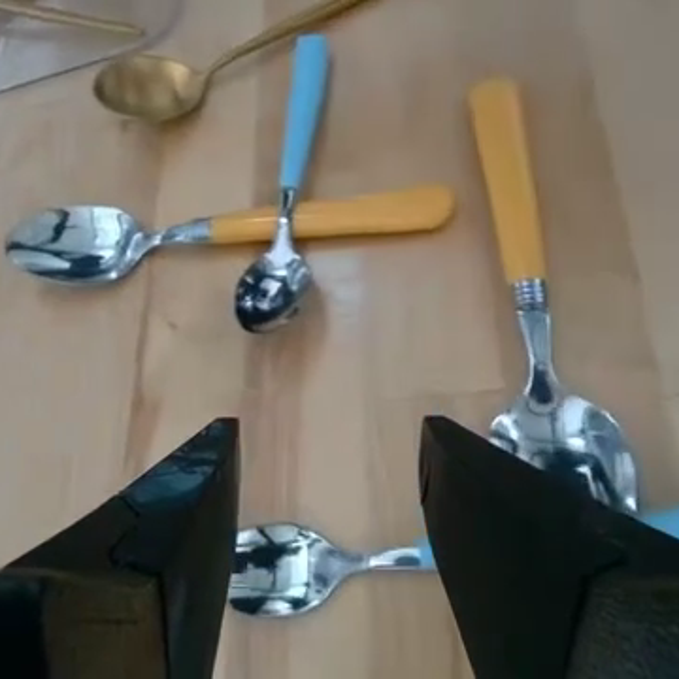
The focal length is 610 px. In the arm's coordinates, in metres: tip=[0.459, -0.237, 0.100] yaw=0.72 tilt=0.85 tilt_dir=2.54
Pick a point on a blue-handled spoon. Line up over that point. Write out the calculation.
Blue-handled spoon: at (319, 563)
Where the gripper would land: (382, 540)
Offset right in the picture ≈ -0.019 m
Offset up in the picture ≈ -0.007 m
Picture right, in the arm's axes = (cos(yaw), sin(yaw)) = (cos(0.72), sin(0.72)) = (0.752, 0.659)
Picture up, in the arm's axes = (-sin(yaw), cos(yaw)) = (-0.659, 0.752)
Move = offset right × picture right + offset up × picture up = -0.019 × (0.752, 0.659) + (-0.007) × (-0.659, 0.752) = (-0.010, -0.018) m
New position = tip + move = (0.459, -0.237) + (-0.010, -0.018) = (0.449, -0.255) m
Length of the move = √((-0.010)² + (-0.018)²) = 0.021 m
Lined up already (within 0.02 m)? 0.021 ≥ 0.02, so no
